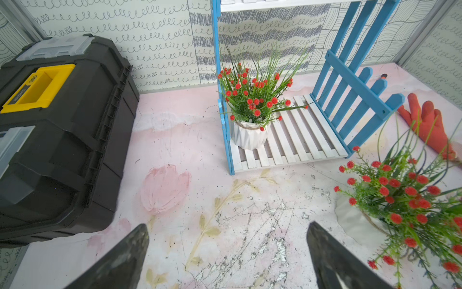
[INFO] pre-approach TCP alignment for the black-and-yellow toolbox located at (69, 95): 27 cm left, 3 cm up
[INFO] the white pot located at (249, 137) sideways distance from gripper: 5 cm right
[INFO] forward gap from the jaw tips along the approach axis to the white pot located at (249, 137): 26 cm
